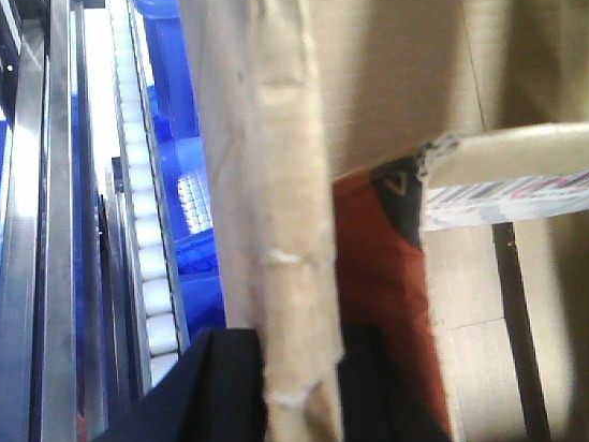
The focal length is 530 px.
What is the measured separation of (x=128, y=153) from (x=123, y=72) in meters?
0.121

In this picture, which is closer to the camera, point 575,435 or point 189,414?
point 189,414

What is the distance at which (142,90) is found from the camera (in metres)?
0.581

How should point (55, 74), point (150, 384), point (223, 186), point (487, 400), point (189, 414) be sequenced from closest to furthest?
point (189, 414) < point (223, 186) < point (487, 400) < point (150, 384) < point (55, 74)

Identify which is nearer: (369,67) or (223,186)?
(223,186)

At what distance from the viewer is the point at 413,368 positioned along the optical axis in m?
0.096

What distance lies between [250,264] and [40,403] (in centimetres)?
34.8

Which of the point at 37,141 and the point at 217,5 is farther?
the point at 37,141

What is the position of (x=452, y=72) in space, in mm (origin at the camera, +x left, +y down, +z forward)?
(-91, -86, 307)

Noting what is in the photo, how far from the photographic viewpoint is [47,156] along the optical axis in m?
0.505

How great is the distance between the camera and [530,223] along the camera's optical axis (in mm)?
296

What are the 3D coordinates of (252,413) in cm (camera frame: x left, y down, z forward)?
(0.7, 3.0, 8.3)

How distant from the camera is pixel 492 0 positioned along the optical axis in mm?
313

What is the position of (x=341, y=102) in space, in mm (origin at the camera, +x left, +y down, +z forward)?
(-26, -65, 290)

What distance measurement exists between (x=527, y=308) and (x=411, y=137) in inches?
4.45

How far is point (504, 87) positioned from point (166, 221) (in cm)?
31.0

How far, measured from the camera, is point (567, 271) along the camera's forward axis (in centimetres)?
30.3

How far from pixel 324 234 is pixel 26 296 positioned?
40.5cm

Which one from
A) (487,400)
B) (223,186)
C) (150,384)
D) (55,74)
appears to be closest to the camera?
(223,186)

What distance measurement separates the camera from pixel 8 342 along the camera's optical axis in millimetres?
396

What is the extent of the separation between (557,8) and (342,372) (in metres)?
0.312

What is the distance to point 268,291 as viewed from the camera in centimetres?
8.3

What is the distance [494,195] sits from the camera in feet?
0.494
